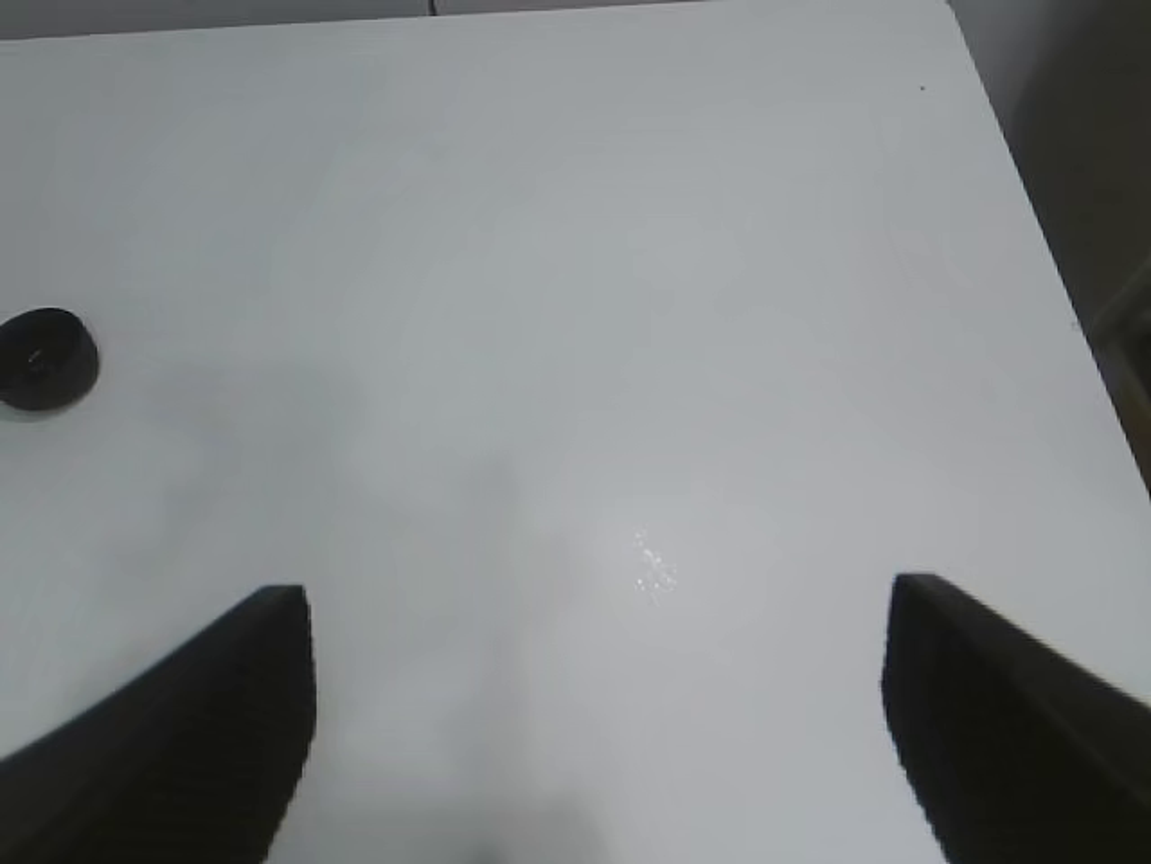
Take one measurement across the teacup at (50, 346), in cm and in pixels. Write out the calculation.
True span ≈ 4.9 cm
Endpoints: (50, 308), (50, 413)
Span in the image = 413 - 308 = 105 px
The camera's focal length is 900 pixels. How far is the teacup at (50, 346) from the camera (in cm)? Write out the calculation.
Distance from the camera = focal length * true span / span in the image = 900 * 4.9 / 105 = 42.0 cm
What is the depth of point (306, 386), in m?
0.43
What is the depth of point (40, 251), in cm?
48.1
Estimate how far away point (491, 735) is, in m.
0.34
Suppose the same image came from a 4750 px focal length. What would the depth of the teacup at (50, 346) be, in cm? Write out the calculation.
Distance from the camera = focal length * true span / span in the image = 4750 * 4.9 / 105 = 221.7 cm
